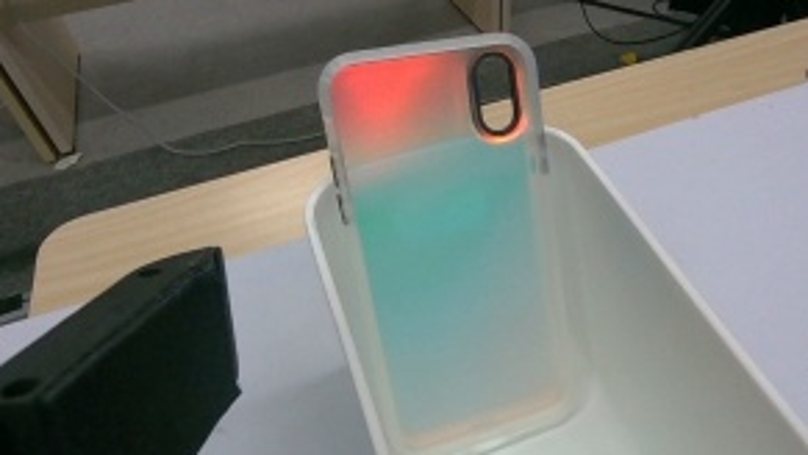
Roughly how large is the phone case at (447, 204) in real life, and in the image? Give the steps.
True span ≈ 15.3 cm
Opposite edges: (421, 45), (488, 447)
Span in the image = √((488 − 421)² + (447 − 45)²) = 408 px
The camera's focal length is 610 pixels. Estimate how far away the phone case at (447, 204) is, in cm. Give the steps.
Depth = focal length × true span ÷ span in the image = 610 × 15.3 ÷ 408 = 22.9 cm
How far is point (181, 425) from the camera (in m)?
0.077
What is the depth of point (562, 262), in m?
0.238
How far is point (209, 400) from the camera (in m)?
0.083
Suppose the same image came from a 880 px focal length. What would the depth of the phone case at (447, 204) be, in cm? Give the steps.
Depth = focal length × true span ÷ span in the image = 880 × 15.3 ÷ 408 = 33.0 cm
